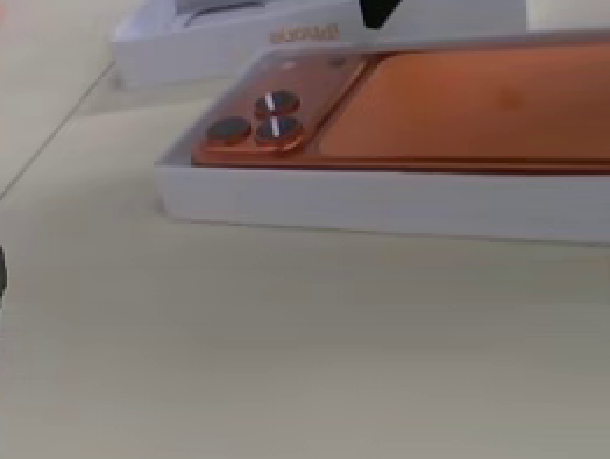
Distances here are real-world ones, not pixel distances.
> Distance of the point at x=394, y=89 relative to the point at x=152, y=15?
18.6 centimeters.
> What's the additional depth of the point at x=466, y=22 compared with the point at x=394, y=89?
6.7 centimeters.
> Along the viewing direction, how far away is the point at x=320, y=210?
27.4 centimeters.
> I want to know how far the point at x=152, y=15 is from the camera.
44.0 centimeters.
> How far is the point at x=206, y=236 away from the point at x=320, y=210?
4.1 centimeters.
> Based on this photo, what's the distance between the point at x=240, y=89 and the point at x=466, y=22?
10.1 centimeters.
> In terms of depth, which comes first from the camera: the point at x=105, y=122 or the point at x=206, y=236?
The point at x=206, y=236.
